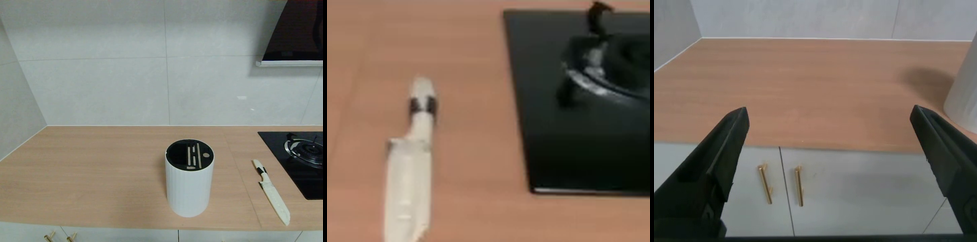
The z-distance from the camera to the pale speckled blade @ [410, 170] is 49cm.
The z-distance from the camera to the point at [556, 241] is 45cm.
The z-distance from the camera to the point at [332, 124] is 57cm.
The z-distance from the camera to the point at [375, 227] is 44cm.
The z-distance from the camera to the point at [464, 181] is 50cm.
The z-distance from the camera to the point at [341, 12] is 82cm.
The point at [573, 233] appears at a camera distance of 46cm.
